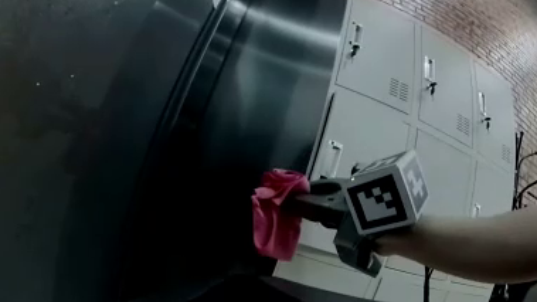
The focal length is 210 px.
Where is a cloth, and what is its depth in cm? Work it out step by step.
Position in the image: (278, 213)
Edges: (267, 256), (284, 170)
Size in pixels = √((284 - 267)² + (256 - 170)²) = 88 px
Real size ≈ 13.4 cm
Depth = focal length × real size / size in pixels = 210 × 13.4 / 88 = 32.0 cm
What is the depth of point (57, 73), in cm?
11.8
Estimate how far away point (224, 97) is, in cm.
38.1
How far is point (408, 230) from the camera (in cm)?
21.2
